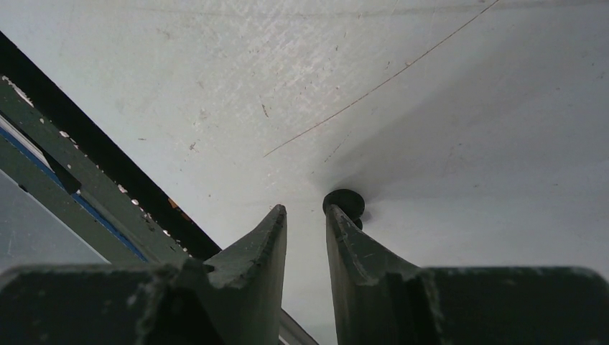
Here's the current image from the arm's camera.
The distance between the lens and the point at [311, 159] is 6 in.
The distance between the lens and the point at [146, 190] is 9 in.
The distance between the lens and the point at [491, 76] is 4 in.
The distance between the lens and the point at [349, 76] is 5 in.
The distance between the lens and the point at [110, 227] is 11 in.
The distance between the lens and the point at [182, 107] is 7 in.
